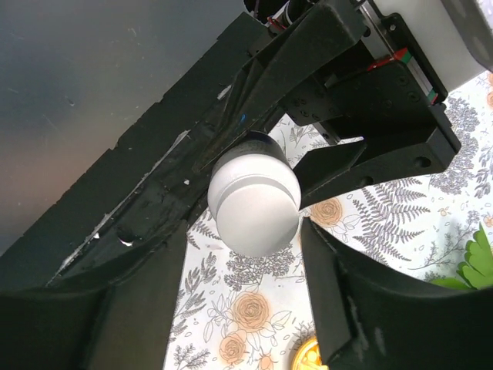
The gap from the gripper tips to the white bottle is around 21 mm.
